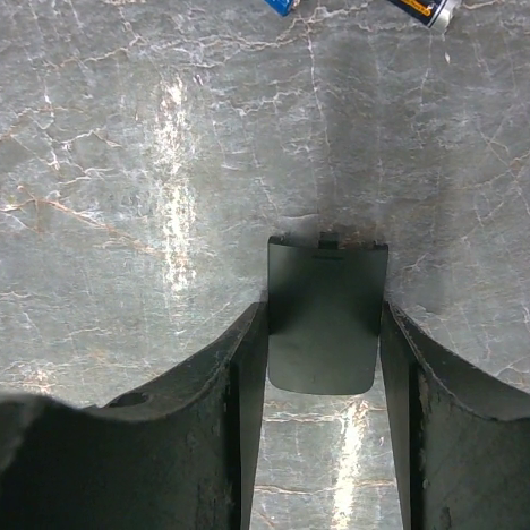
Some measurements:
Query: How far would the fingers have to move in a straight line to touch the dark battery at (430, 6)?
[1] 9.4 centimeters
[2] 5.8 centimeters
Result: [1]
